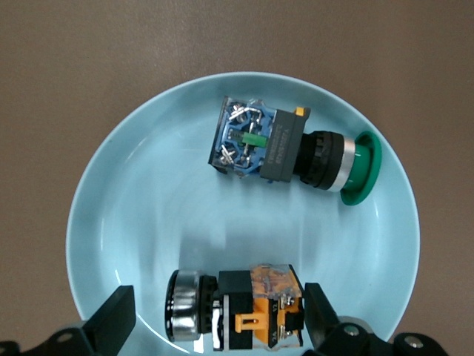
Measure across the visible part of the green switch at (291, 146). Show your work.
Physical size ≈ 7.8 cm
Endpoints: (216, 127), (379, 169)
Apparent size = √((379 − 216)² + (169 − 127)²) = 168 px
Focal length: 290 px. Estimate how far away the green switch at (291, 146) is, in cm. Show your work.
Distance from the camera = focal length × physical size / apparent size = 290 × 7.8 / 168 = 13.5 cm
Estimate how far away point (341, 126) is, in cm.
15.2
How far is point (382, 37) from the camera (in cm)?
16.1
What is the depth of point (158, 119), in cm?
14.9
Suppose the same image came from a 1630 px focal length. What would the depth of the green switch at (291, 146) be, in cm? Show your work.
Distance from the camera = focal length × physical size / apparent size = 1630 × 7.8 / 168 = 75.7 cm
